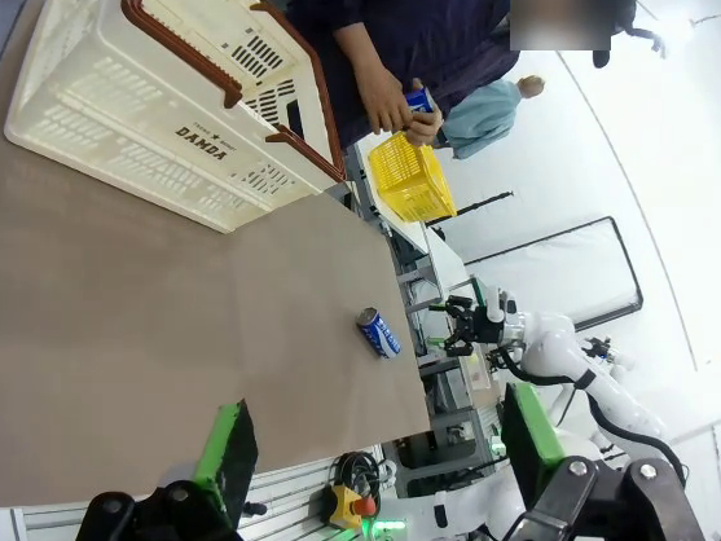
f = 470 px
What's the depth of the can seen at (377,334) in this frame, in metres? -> Around 1.046m
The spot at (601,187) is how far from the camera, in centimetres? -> Around 423.8cm
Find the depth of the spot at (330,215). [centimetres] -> Around 110.8cm
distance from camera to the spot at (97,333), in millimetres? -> Around 424mm
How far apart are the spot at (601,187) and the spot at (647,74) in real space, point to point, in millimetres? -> Around 1467mm
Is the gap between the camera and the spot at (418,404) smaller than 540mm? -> No
